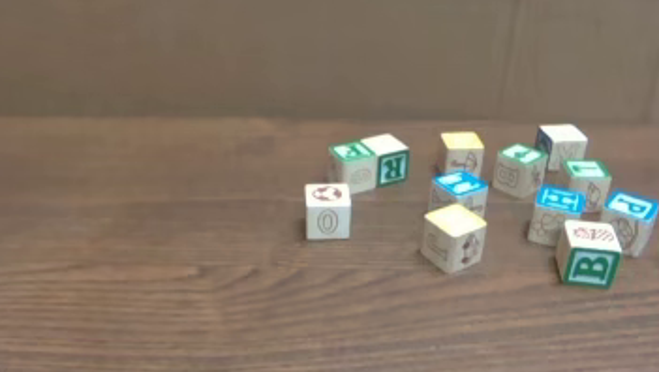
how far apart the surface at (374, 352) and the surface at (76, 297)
That's roughly 18.9 cm.
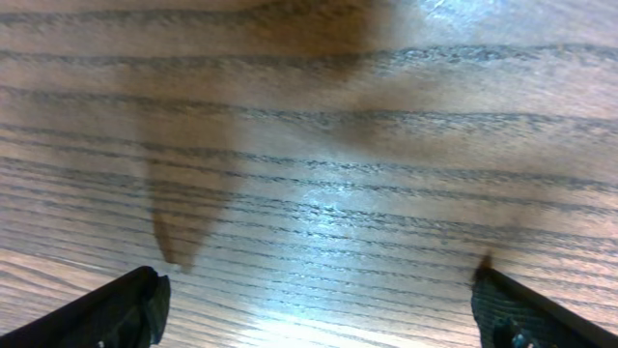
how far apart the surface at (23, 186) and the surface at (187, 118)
That's roughly 5.8 cm.
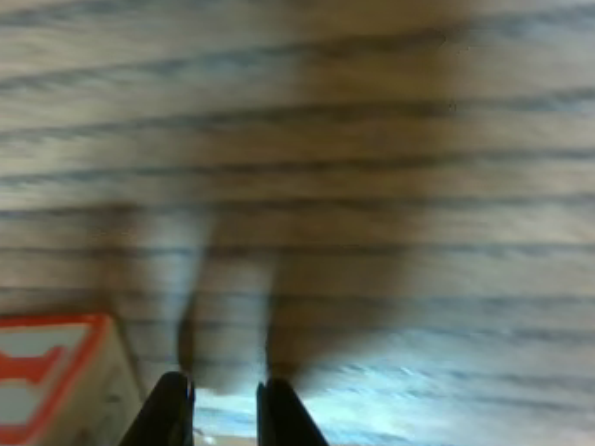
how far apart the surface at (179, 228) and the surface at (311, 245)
That's roughly 2.1 cm.
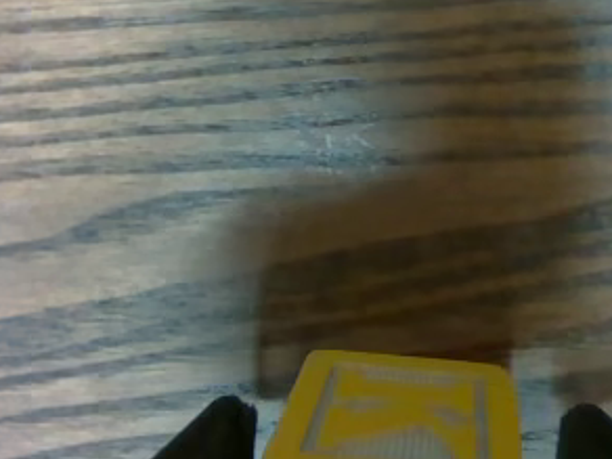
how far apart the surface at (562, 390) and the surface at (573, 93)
That's roughly 4.5 cm.
